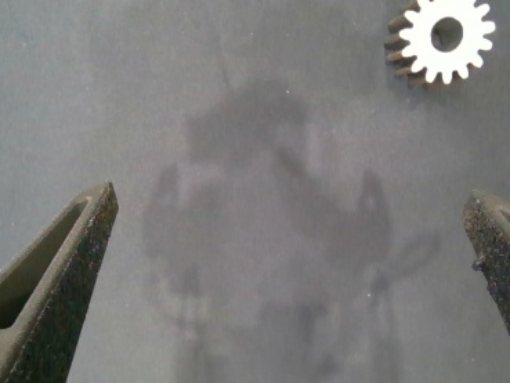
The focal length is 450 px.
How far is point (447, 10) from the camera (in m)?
0.198
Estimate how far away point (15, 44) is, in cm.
22.2
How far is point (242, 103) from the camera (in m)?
0.230
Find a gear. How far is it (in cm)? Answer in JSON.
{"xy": [444, 14], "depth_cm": 19.8}
